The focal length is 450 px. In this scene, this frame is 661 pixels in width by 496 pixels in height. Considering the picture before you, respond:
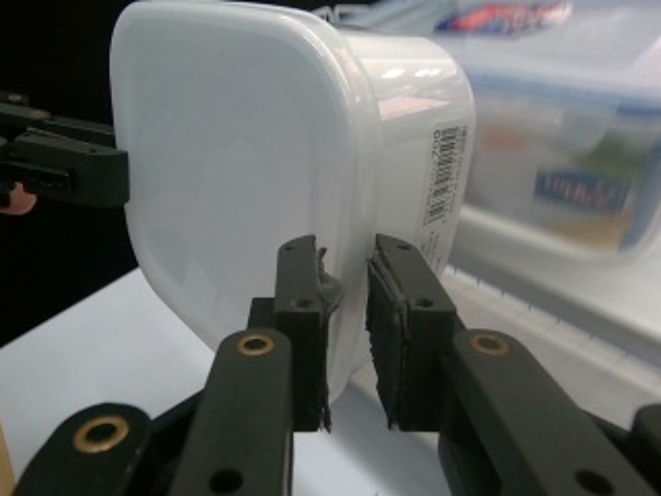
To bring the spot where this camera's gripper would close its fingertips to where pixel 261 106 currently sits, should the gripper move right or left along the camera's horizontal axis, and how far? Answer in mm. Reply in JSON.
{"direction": "left", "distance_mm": 21}

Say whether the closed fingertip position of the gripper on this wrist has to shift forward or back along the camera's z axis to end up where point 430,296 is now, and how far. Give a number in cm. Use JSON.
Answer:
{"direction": "back", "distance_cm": 3.3}

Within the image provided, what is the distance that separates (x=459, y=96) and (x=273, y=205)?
6.2 cm

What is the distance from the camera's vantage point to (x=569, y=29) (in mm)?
192

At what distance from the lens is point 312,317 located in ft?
0.244

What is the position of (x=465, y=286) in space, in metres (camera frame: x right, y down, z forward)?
(0.128, 0.036, 0.434)

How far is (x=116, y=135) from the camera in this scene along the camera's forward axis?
0.609ft

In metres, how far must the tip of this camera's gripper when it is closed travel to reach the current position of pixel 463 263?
0.103

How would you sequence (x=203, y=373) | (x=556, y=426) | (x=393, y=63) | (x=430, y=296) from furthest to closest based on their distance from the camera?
(x=203, y=373) > (x=393, y=63) > (x=430, y=296) > (x=556, y=426)

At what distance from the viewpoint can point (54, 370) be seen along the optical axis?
447mm

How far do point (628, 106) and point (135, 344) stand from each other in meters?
0.459

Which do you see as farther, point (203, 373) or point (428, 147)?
point (203, 373)

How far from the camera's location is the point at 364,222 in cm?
10.5

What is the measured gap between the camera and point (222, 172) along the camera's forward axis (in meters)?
0.154

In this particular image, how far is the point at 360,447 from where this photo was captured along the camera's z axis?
0.342 metres

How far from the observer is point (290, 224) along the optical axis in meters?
0.130

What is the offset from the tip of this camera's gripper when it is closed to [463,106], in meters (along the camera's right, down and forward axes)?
(0.036, -0.048, 0.020)

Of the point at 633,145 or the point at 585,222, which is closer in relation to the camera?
the point at 633,145

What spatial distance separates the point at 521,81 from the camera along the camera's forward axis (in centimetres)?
15.9

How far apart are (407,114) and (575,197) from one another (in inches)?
3.63

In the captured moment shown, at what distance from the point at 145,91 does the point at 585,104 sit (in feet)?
0.496

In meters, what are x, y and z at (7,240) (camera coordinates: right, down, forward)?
(-0.782, -0.017, 1.037)

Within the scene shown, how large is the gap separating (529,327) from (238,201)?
1.039ft

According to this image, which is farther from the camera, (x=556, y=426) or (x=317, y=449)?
(x=317, y=449)

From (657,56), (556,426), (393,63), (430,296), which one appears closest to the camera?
(556,426)

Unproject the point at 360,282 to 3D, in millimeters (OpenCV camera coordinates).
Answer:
(8, 9, 116)

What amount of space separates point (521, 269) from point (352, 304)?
9.5 cm
